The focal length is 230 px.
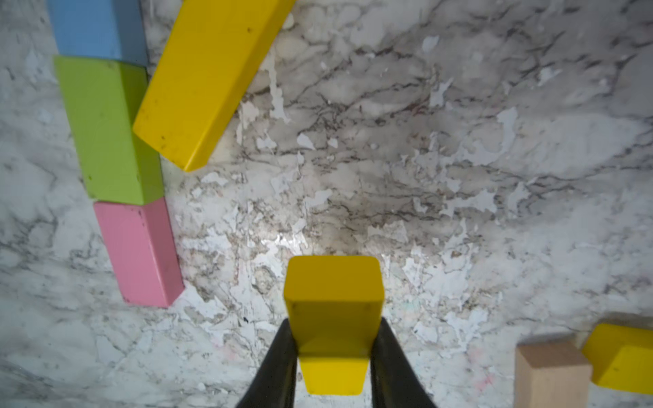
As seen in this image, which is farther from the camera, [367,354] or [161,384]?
[161,384]

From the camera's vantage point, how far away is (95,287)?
0.156 meters

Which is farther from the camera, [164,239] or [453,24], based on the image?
[164,239]

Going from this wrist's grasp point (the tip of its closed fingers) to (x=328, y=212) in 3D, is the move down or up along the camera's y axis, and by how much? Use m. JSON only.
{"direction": "up", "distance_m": 0.046}

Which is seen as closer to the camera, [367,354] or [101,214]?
[367,354]

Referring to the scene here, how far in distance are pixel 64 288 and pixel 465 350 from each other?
272 millimetres

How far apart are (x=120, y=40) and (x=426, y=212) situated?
0.501 feet

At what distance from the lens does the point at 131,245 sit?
123 mm

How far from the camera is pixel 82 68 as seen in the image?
0.096 m

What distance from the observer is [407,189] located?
0.115 metres

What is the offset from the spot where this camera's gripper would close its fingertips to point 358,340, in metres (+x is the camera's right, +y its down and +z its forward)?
(0.010, -0.006, -0.016)

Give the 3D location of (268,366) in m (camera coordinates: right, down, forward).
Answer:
(-0.018, 0.047, 0.070)

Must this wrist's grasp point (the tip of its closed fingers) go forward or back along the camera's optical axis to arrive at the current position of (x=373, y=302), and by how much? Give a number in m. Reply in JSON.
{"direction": "back", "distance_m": 0.025}

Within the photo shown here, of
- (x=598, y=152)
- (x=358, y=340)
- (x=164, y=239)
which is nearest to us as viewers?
(x=358, y=340)

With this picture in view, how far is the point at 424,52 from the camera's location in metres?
0.096

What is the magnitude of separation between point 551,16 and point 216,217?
0.567 feet

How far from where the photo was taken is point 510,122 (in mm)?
102

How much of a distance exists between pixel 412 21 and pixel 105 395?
32.9cm

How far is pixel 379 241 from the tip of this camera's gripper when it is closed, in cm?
5.1

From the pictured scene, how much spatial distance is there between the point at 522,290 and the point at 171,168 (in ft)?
0.664

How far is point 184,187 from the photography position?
12.6 centimetres

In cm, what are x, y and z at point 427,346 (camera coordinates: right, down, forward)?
(6.3, 8.6, 14.6)

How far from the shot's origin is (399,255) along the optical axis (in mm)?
127

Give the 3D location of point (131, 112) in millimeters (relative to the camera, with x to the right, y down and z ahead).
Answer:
(-89, -38, 102)

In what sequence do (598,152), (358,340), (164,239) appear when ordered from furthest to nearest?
(164,239), (598,152), (358,340)

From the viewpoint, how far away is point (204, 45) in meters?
0.090

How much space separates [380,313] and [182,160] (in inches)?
4.04
